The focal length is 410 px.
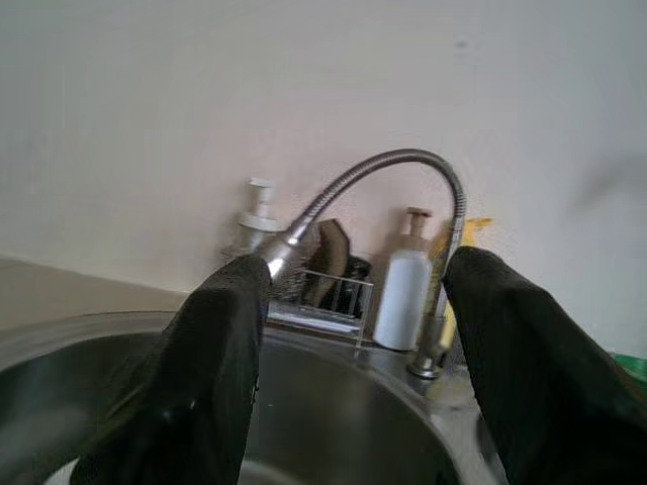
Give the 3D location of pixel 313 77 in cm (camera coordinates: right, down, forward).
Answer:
(-1.4, -21.9, 56.0)

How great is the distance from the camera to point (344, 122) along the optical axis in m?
0.562

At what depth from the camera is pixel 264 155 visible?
564 millimetres

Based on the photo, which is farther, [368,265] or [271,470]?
[368,265]

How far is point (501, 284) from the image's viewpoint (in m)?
0.079

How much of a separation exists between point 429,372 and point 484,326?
16.58 inches

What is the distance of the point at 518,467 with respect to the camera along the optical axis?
0.069 meters

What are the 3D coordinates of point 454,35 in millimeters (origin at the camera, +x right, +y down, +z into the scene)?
(178, -276, 559)

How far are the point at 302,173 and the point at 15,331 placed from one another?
364mm

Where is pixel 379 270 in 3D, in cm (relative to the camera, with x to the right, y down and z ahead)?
(7.4, 4.4, 54.6)

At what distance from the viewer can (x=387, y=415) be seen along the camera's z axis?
419mm

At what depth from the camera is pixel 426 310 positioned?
19.75 inches

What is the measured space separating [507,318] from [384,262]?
1.564 feet

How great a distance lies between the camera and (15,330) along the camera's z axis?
0.391 meters

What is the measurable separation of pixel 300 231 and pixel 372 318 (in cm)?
24.2

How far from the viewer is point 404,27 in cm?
55.8

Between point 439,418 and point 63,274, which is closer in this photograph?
point 439,418

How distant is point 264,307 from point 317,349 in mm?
415

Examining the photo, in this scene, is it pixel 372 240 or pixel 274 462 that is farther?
pixel 372 240

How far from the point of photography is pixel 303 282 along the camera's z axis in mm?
516

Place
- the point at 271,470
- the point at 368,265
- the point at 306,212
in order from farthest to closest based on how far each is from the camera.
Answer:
the point at 368,265, the point at 271,470, the point at 306,212

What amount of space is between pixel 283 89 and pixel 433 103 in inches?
8.11

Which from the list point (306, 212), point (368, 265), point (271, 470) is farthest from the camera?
point (368, 265)
